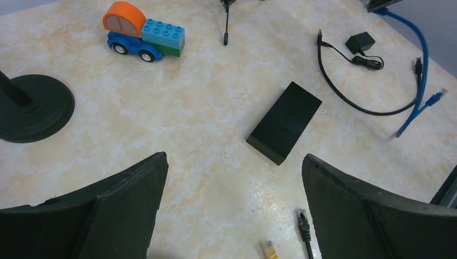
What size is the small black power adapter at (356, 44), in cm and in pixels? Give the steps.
Physical size ≈ 5.6 cm
Edges: (350, 50), (369, 34)
Size in the image = √((369 − 350)² + (50 − 34)²) = 25 px
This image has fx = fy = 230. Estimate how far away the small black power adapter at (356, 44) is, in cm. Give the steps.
Distance = focal length × physical size / size in the image = 230 × 5.6 / 25 = 51.5 cm
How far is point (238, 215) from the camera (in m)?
0.329
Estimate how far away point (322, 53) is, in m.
0.503
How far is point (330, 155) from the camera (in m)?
0.397
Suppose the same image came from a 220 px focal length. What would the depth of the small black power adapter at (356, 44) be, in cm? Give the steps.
Distance = focal length × physical size / size in the image = 220 × 5.6 / 25 = 49.3 cm
